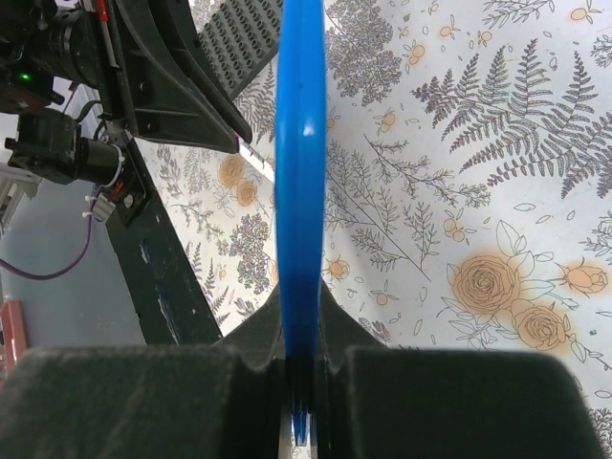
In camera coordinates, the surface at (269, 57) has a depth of 41cm.
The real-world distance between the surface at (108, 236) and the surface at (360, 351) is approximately 63cm.
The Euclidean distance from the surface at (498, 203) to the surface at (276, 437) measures 24cm.
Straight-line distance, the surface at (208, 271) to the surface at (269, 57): 25cm.
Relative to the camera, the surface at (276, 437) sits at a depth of 6cm.
